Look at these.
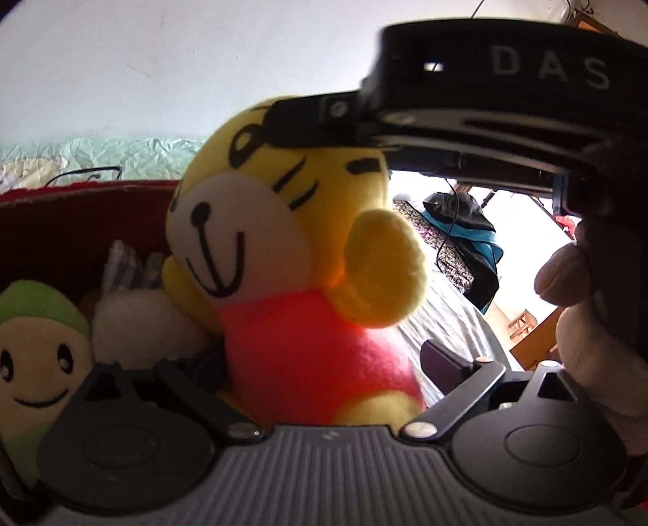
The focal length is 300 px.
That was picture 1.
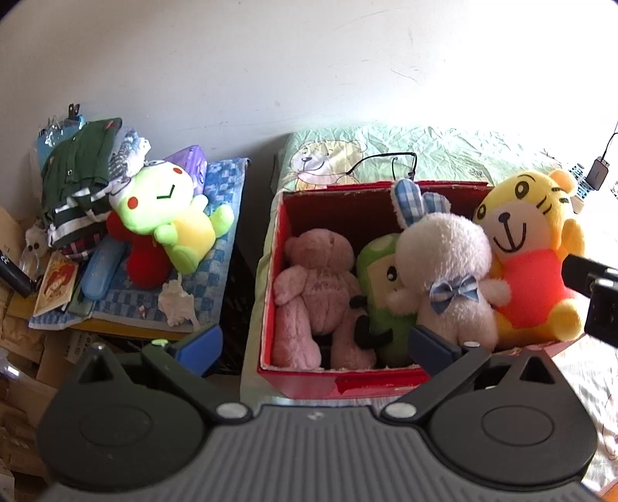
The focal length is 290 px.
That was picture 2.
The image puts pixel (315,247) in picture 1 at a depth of 114 millimeters.
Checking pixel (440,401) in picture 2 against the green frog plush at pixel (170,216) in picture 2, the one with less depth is pixel (440,401) in picture 2.
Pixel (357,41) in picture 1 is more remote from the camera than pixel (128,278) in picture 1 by 387 millimeters.
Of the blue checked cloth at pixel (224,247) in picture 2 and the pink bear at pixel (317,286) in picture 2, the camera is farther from the blue checked cloth.
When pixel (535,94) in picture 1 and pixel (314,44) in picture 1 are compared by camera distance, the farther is pixel (314,44) in picture 1.
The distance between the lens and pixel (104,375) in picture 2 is 71 millimeters.
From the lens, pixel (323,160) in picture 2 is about 550 millimeters away.
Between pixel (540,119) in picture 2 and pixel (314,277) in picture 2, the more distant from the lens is pixel (540,119) in picture 2.
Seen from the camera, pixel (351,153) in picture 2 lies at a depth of 555 millimeters.
